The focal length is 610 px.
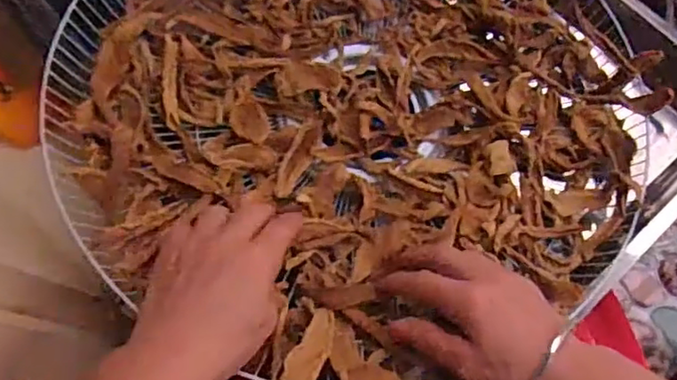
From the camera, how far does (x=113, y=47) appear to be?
1.565 ft

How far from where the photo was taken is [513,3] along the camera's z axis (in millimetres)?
521

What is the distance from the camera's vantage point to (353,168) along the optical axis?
0.473m

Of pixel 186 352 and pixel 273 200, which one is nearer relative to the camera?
pixel 186 352

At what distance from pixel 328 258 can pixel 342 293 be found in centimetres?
3.2

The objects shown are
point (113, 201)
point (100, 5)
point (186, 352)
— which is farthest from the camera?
point (100, 5)

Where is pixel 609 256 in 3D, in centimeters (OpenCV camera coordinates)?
(19.2, 4.7, 41.6)

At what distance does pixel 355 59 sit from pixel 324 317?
0.220 meters

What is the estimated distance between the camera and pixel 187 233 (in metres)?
0.388

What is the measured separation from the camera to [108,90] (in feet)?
1.521

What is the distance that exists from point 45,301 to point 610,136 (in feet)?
1.350

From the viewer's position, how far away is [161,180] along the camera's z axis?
44.2 centimetres

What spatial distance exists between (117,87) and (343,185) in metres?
0.176

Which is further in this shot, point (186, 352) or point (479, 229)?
point (479, 229)

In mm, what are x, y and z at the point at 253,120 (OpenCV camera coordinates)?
(-62, -53, 473)

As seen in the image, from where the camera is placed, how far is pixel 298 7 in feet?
1.702

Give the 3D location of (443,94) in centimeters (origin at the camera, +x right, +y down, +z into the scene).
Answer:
(8.9, -8.0, 50.2)

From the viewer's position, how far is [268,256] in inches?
14.52

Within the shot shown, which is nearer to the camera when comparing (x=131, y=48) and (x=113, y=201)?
(x=113, y=201)

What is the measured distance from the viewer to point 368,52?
1.665 ft

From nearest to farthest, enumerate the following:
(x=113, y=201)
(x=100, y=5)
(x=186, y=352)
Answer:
(x=186, y=352), (x=113, y=201), (x=100, y=5)

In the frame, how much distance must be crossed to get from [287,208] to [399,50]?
0.169 metres

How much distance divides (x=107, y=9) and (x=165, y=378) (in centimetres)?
29.3
